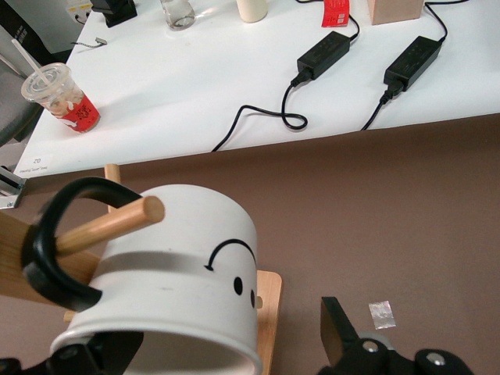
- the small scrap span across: 25 millimeters
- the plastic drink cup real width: 81 millimeters
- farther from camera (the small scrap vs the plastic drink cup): The plastic drink cup
